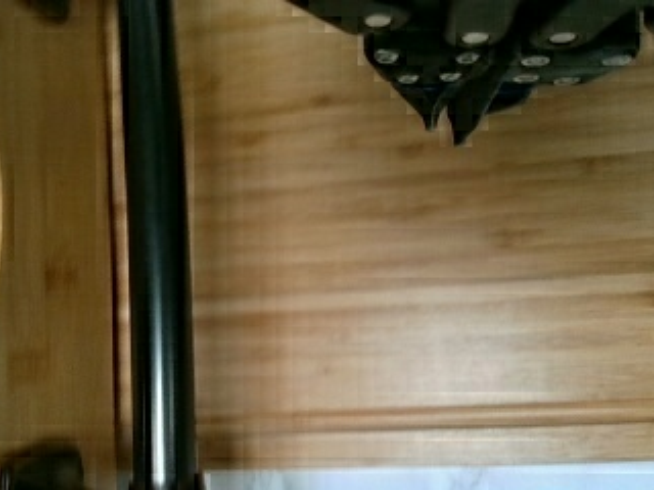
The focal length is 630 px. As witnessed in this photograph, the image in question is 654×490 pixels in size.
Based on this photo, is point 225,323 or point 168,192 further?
point 225,323

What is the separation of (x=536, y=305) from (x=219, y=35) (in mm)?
195

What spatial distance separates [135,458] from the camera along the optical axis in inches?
8.65

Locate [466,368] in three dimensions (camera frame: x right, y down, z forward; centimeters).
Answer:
(6.0, 5.3, 27.3)

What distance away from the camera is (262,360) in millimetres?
289

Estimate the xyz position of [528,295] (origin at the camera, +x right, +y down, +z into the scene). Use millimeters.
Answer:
(86, 21, 271)

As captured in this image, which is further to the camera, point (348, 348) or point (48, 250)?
point (348, 348)

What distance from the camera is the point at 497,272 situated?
274 millimetres

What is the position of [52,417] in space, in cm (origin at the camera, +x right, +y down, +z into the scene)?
(-10.5, 6.6, 24.3)

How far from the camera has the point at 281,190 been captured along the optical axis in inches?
11.62

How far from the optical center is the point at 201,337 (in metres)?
0.295

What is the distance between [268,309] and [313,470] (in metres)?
0.077

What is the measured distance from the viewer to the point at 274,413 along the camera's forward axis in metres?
0.286

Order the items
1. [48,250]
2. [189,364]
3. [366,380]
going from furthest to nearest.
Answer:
[366,380], [48,250], [189,364]

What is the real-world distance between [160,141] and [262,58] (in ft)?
0.307

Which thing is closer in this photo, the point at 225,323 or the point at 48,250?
the point at 48,250

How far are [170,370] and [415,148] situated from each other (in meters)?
0.145

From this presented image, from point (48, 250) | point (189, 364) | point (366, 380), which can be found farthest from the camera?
point (366, 380)

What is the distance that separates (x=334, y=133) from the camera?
0.294m

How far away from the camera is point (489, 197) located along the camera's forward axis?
27.8cm

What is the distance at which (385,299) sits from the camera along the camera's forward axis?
0.282 m

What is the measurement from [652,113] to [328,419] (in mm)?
193

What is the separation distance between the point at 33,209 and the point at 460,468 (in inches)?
8.27
